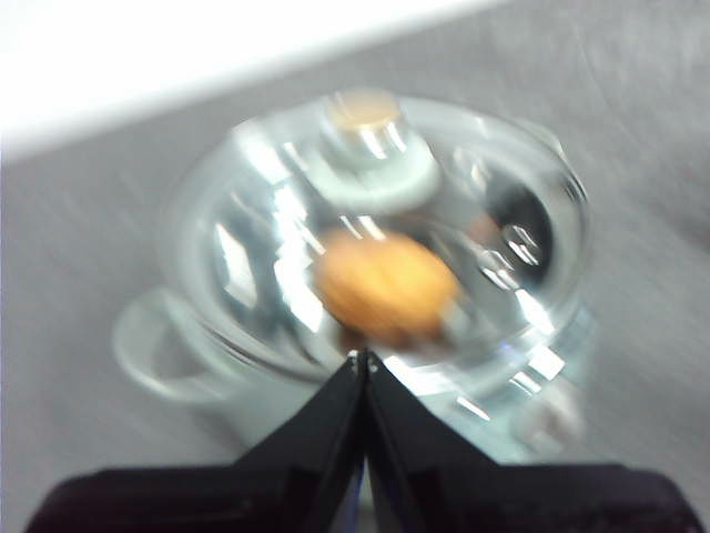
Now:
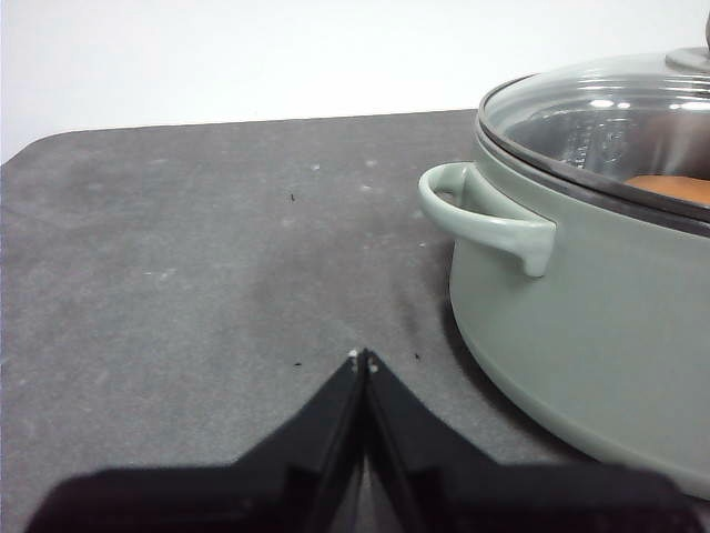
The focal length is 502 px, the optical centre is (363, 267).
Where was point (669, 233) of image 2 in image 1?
hidden
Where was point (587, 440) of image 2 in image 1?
hidden
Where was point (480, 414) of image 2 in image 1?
hidden
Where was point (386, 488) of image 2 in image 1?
on the gripper
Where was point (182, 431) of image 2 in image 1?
out of view
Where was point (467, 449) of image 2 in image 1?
on the gripper
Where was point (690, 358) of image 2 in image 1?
hidden
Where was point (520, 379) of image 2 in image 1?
hidden
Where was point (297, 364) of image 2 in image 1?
hidden
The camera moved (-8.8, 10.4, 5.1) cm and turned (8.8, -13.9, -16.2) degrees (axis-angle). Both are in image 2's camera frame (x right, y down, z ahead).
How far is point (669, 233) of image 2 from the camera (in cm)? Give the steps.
Same point in image 1: hidden, so can't triangulate
Depth by eye: about 16.7 cm
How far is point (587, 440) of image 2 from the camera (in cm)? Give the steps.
Same point in image 1: hidden, so can't triangulate
Depth by eye: about 22.0 cm
